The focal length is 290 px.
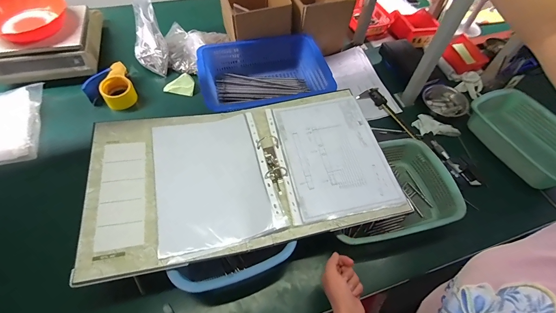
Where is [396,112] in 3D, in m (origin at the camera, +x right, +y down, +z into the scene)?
(0.348, -0.129, 0.848)

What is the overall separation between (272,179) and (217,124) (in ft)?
0.628

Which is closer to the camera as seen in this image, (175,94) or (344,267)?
(344,267)

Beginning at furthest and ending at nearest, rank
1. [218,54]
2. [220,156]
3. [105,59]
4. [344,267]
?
[105,59] → [218,54] → [220,156] → [344,267]

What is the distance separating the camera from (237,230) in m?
0.543

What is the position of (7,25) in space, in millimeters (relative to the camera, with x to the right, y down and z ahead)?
(-728, -352, 779)

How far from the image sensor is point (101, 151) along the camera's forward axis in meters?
0.598

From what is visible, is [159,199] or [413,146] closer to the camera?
[159,199]

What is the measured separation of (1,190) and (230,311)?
2.119ft

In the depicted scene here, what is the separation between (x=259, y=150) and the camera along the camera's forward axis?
25.01 inches

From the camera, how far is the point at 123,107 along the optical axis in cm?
81.7

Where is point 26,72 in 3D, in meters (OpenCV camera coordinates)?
(-0.701, -0.235, 0.805)

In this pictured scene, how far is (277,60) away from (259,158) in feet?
1.409

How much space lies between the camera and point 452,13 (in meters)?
0.671

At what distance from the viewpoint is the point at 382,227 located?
638 millimetres

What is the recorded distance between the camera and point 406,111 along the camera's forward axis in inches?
33.61

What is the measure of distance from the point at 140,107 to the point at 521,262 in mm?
910

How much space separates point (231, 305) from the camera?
54.3 cm

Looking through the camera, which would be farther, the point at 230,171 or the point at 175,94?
the point at 175,94

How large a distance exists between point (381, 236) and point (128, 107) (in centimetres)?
74.8

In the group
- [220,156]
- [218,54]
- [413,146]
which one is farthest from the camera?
[218,54]

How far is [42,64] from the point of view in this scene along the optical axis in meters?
0.805

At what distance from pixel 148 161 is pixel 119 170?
56 millimetres
